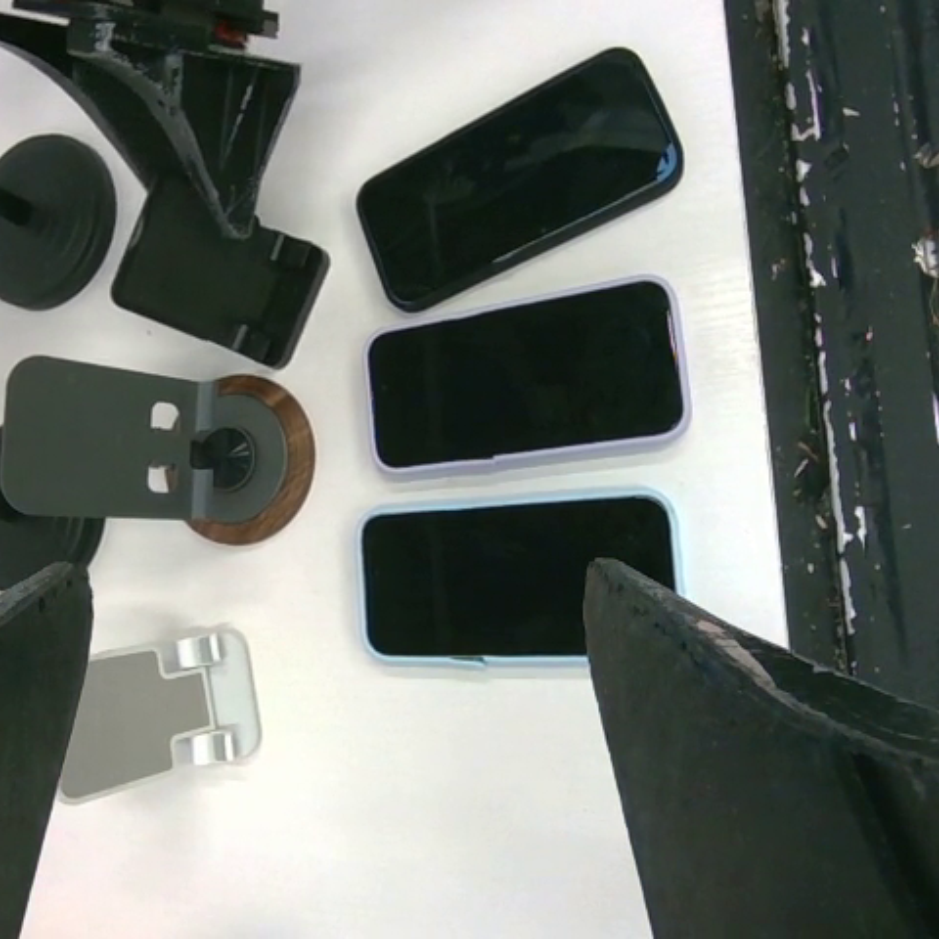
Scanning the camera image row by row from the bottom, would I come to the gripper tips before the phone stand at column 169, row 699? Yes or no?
No.
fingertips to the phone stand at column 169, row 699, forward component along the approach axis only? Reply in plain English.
The forward offset of the phone stand at column 169, row 699 from the gripper's fingertips along the tool axis is 0.104 meters.
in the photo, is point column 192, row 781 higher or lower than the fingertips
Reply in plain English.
Point column 192, row 781 is lower in the photo.
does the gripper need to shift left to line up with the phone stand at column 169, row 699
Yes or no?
yes
